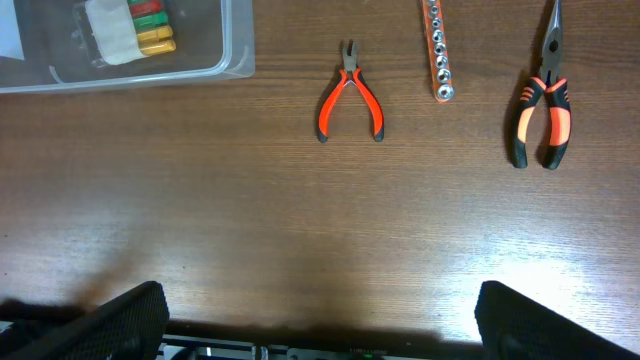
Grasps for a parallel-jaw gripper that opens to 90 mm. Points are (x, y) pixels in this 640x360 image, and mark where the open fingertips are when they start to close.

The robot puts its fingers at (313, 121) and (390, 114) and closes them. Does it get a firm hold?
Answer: Yes

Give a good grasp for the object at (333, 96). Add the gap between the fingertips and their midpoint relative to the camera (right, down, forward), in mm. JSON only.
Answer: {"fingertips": [[332, 77], [392, 130]], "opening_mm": 90, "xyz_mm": [50, -84, 364]}

